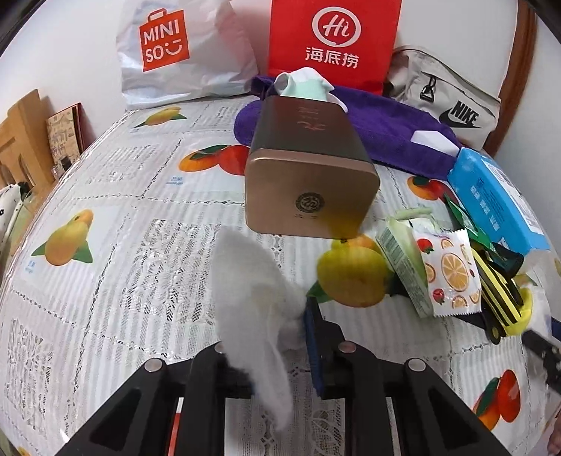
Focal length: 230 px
- How far away from the viewer does pixel (89, 226) sit? A rough figure will do.
- about 15 centimetres
- distance from camera to pixel (432, 168)? A rough figure will do.
- about 24 centimetres
- Need the farther of pixel (253, 110) and pixel (119, 79) from the camera.
- pixel (119, 79)
